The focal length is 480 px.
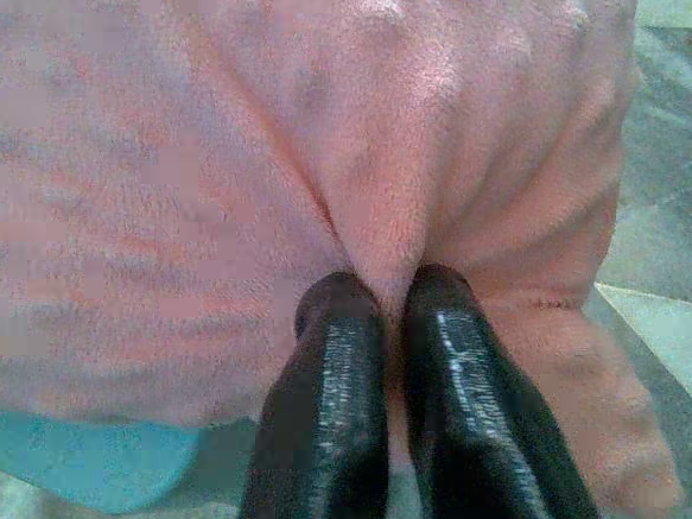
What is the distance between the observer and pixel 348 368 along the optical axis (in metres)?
0.064

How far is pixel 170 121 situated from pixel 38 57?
0.125 ft

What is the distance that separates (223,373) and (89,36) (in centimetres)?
8.0

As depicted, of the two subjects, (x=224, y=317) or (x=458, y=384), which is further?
(x=224, y=317)

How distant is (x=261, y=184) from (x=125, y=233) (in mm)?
35

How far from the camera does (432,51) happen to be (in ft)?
0.293

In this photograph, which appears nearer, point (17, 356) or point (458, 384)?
point (458, 384)

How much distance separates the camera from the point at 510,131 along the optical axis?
0.098m

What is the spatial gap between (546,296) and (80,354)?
0.368 ft

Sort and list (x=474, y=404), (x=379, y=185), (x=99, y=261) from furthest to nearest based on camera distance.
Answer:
(x=99, y=261) → (x=379, y=185) → (x=474, y=404)

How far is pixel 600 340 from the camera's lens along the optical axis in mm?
117

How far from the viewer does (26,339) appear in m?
0.113

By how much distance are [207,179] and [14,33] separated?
5.8 cm

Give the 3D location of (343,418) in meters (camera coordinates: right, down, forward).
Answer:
(0.000, 0.019, 0.058)

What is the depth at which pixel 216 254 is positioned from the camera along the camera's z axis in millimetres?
108

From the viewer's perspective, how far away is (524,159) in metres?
0.103

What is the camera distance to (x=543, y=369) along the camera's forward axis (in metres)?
0.108

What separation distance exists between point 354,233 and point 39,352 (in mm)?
82

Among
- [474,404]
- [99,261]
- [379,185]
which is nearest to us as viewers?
[474,404]

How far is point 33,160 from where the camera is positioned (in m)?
0.112

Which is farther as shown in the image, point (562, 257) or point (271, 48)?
point (562, 257)

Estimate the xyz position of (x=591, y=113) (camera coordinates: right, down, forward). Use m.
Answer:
(0.056, -0.034, 0.109)

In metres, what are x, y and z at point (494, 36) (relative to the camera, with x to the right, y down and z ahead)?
(0.029, -0.044, 0.095)
